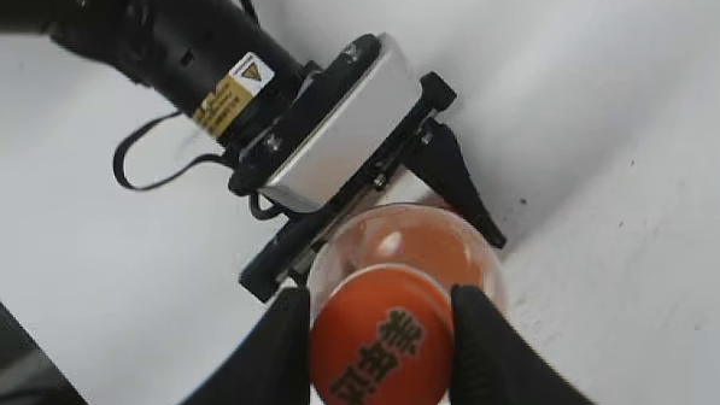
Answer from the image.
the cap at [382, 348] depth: 11.3 centimeters
